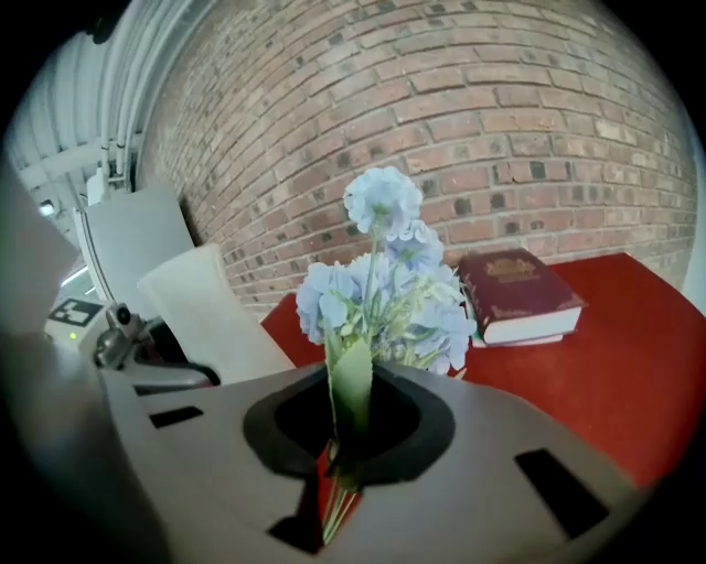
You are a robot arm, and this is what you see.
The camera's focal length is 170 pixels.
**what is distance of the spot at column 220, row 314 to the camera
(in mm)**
about 108 millimeters

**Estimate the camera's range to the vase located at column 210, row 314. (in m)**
about 0.102 meters

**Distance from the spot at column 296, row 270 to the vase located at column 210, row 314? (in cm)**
about 49.6 centimeters

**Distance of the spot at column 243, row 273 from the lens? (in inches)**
about 28.5 inches

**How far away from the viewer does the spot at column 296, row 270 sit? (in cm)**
about 58.4 centimeters

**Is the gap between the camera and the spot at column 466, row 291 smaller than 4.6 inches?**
no

